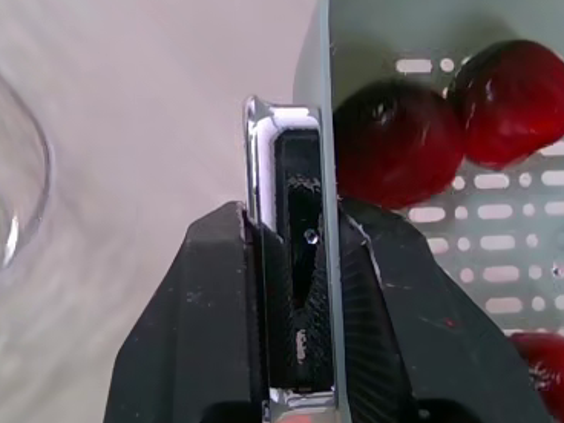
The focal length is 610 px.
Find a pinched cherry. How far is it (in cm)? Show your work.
Location: (515, 97)
Edges: (487, 50), (536, 148)
Size in the image = sqrt((536 - 487)**2 + (148 - 50)**2) = 110 px
True size ~ 2.3 cm
Depth = focal length * true size / size in the image = 610 * 2.3 / 110 = 12.8 cm
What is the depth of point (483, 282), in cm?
13.7
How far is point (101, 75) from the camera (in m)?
0.289
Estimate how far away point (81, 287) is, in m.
0.253
